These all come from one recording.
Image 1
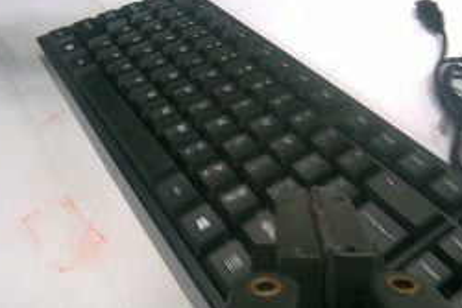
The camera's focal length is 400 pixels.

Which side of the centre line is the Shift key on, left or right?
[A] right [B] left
A
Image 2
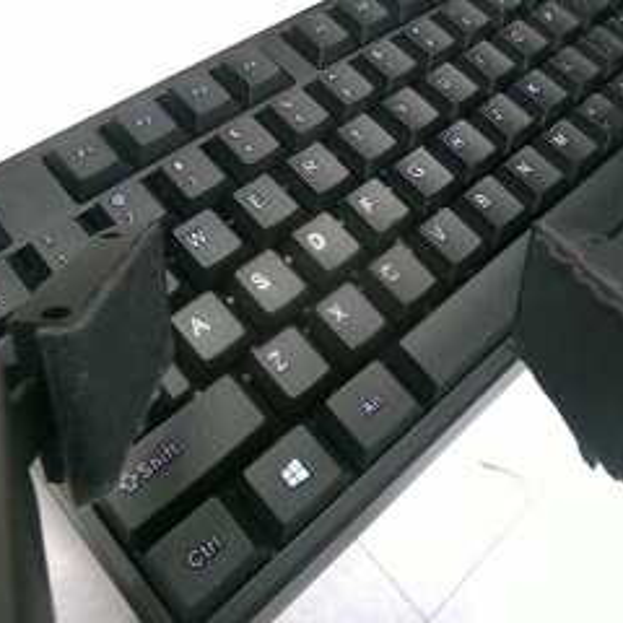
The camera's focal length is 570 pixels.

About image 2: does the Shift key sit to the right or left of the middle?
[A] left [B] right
A
